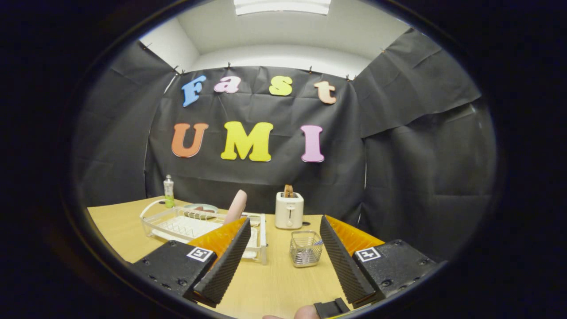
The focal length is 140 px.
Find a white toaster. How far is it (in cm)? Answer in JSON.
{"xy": [289, 210], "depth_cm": 55.7}
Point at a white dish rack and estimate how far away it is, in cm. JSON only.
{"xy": [177, 223], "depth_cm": 38.4}
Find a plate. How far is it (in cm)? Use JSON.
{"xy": [200, 208], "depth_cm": 65.2}
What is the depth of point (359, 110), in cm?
102.5
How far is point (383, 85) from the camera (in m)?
0.688
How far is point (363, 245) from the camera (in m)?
0.079
